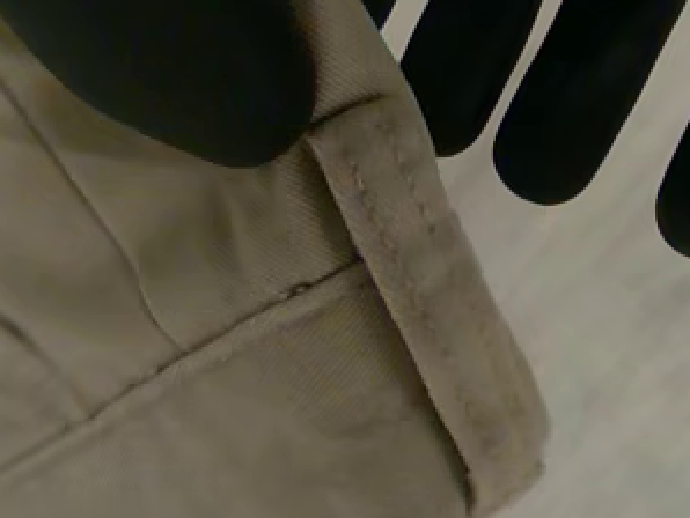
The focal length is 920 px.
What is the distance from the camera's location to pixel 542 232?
0.669 m

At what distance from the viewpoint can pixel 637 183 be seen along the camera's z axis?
2.125 feet

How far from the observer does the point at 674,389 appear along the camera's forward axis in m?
0.620

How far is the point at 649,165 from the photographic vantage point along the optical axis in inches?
25.44

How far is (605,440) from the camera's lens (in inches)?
24.91

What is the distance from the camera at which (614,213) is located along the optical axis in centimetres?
65.1

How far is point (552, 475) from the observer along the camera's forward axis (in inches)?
25.41

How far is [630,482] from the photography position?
2.043ft
